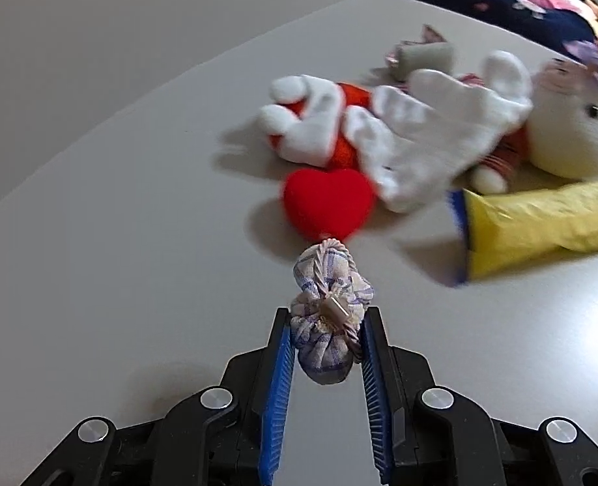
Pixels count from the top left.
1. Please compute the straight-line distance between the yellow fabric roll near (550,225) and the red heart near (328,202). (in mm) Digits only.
119
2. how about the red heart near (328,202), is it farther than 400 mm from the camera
nope
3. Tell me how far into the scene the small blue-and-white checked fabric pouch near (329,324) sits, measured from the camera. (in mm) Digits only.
108
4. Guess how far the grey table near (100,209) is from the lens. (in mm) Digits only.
233
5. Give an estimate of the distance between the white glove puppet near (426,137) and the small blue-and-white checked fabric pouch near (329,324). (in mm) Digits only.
149
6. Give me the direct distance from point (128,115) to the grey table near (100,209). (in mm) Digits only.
106
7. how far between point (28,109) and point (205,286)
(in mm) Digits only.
196
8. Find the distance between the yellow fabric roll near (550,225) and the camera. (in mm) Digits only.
181
